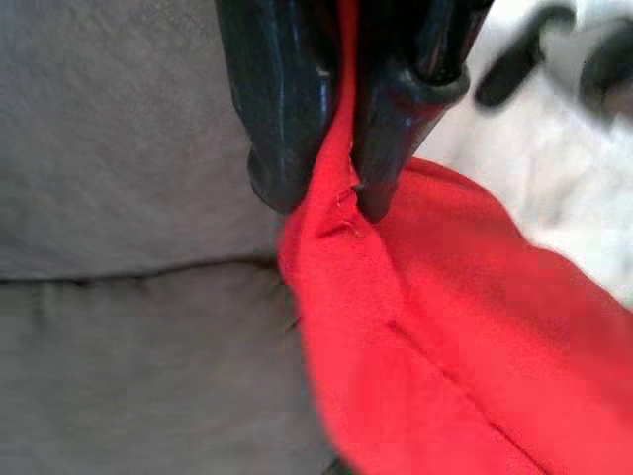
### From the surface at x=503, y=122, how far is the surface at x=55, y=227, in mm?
The distance is about 690 mm.

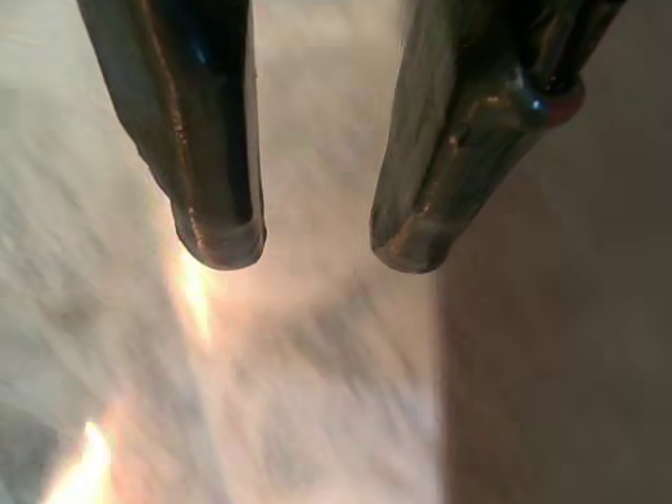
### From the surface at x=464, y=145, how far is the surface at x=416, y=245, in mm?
The distance is about 24 mm.

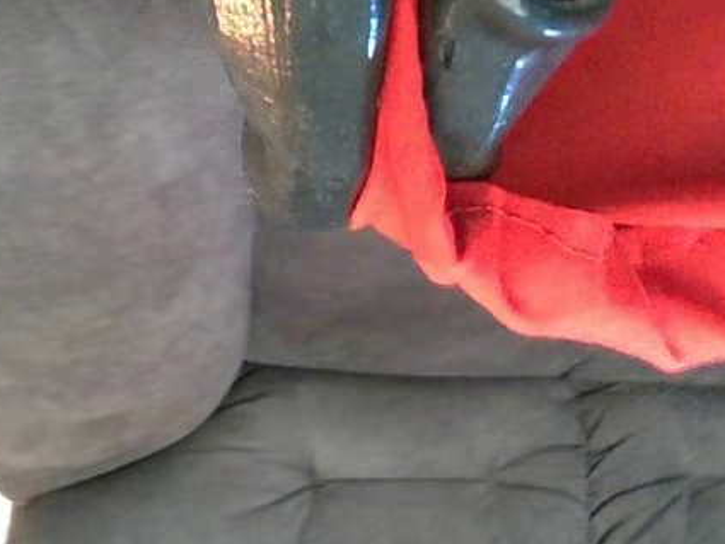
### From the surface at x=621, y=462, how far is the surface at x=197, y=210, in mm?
The distance is about 749 mm.

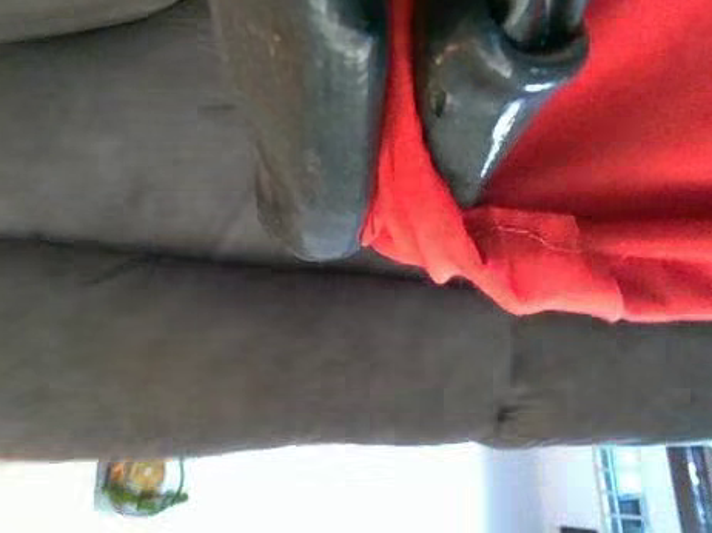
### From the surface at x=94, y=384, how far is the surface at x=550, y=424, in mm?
The distance is about 620 mm.

